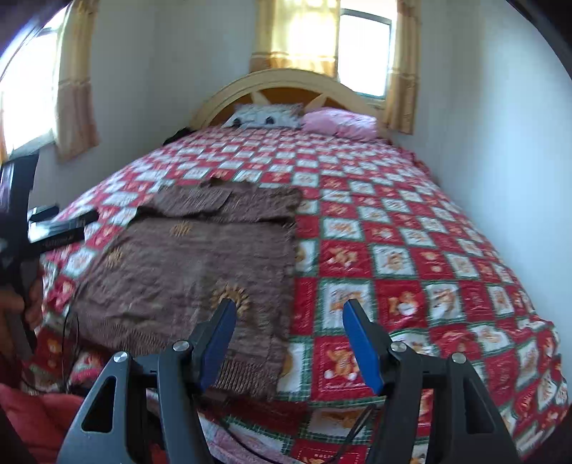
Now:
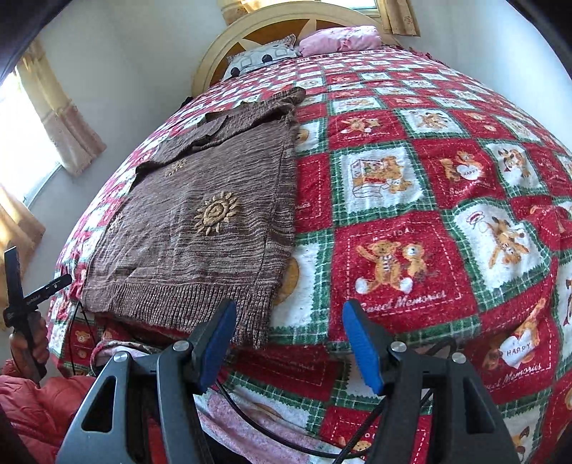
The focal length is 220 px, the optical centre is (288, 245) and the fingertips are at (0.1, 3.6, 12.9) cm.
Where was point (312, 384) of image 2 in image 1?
[285, 424]
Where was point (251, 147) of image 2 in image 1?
[259, 250]
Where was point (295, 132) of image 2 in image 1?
[295, 250]
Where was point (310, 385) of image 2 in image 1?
[284, 425]
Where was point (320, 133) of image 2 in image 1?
[314, 257]
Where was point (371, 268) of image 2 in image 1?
[334, 365]
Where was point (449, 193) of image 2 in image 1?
[388, 323]
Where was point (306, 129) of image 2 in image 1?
[303, 248]
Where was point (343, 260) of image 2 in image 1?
[319, 358]
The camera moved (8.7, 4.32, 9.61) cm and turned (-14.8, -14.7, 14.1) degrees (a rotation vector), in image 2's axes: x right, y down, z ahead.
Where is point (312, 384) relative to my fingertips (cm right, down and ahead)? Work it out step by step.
Same point in image 1: (285, 424)
Lens distortion: too large to triangulate
Depth by eye ≈ 15.4 cm
Right of the camera ≈ 2.0 cm
Down from the camera ≈ 11.4 cm
From the fingertips = (right, down, depth) − fingertips = (2.0, 11.4, 15.4) − (0.1, 3.6, 12.9) = (1.9, 7.8, 2.5) cm
Between the fingers? no
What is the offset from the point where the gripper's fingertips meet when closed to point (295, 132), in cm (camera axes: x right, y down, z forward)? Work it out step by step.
Same point in image 1: (295, 250)
Lens distortion: small
Corrected for the turn = (295, 250) rotated by (14.8, 14.7, -14.1) degrees = (348, 182)
Parallax in x = 348 − 295 = 53 px
Pixels from centre = 348 − 288 = 60 px
Depth = (focal length × move right − pixels from centre × move ahead) ÷ parallax = (220 × 8.7 − 60 × 9.61) ÷ 53 = (1914 − 576.6) ÷ 53 = 1337.4 ÷ 53 = 25.2 cm
Right of the camera ≈ 1.0 cm
Down from the camera ≈ -14.4 cm
From the fingertips = (right, down, depth) − fingertips = (1.0, -14.4, 25.2) − (0.1, 3.6, 12.9) = (0.9, -18.0, 12.3) cm
Between the fingers? no
